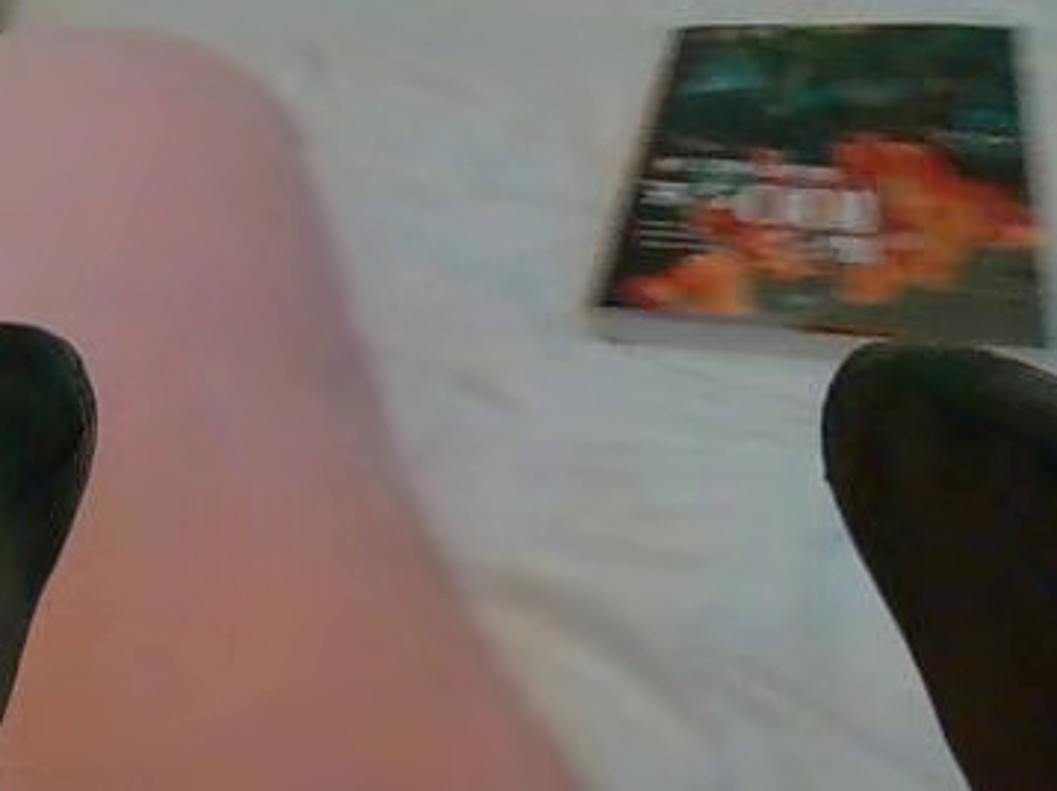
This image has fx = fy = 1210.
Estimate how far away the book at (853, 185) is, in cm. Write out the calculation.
True size ≈ 14.5 cm
Endpoints: (627, 185), (1031, 185)
Size in pixels = 1031 - 627 = 404 px
Distance = focal length × true size / size in pixels = 1210 × 14.5 / 404 = 43.4 cm
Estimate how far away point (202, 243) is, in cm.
32.0
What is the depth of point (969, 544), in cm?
8.3
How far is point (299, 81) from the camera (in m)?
0.649
